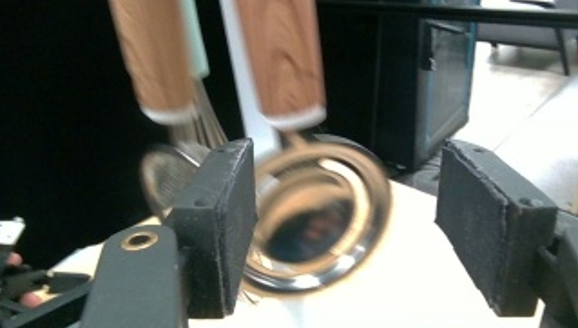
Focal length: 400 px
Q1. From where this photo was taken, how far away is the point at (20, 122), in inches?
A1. 41in.

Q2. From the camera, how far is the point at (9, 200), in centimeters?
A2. 107cm.

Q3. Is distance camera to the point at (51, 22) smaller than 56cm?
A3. No.

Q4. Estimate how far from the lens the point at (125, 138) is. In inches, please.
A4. 48in.

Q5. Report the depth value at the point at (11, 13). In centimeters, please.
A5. 95cm.

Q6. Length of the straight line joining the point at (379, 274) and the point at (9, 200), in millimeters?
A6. 1022mm.

